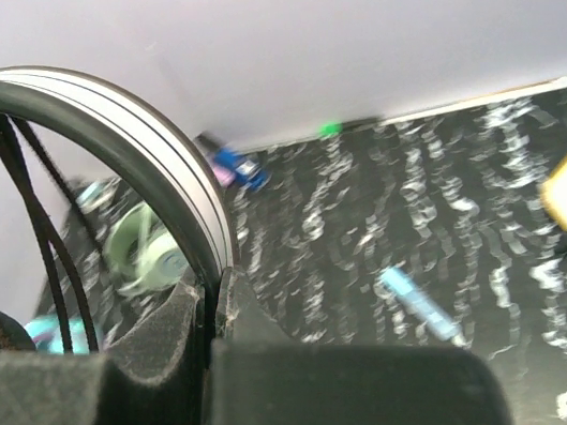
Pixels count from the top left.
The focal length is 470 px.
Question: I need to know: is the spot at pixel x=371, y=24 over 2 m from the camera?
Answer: no

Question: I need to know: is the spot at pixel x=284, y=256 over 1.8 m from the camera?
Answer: no

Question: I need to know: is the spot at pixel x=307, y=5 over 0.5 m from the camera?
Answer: yes

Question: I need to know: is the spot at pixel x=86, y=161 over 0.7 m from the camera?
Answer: yes

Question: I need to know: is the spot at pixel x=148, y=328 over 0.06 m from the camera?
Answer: yes

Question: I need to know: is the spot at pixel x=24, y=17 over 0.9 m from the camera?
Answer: no

